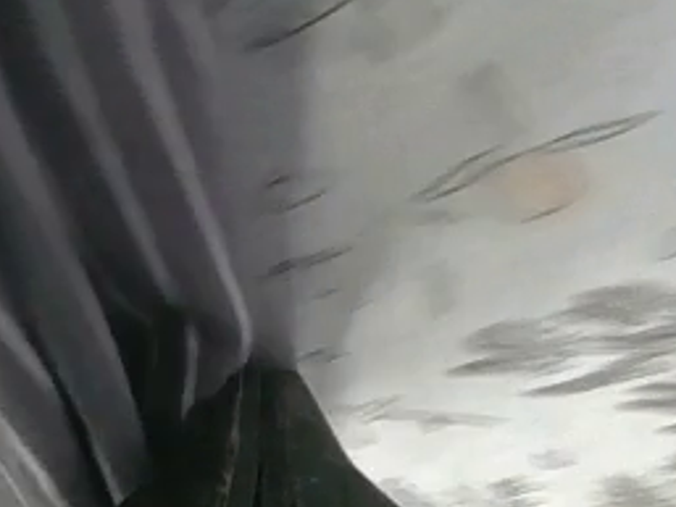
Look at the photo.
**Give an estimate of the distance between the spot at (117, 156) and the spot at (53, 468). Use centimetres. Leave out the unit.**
5.0

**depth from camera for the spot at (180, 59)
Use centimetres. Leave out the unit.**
11.4

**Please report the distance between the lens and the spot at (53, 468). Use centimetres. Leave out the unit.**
14.8

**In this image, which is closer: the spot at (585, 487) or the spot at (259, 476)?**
spot at (259, 476)

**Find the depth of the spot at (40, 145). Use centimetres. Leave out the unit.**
11.9

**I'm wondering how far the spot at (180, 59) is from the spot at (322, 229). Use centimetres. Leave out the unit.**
2.7

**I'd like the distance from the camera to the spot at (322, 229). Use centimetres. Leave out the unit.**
13.0

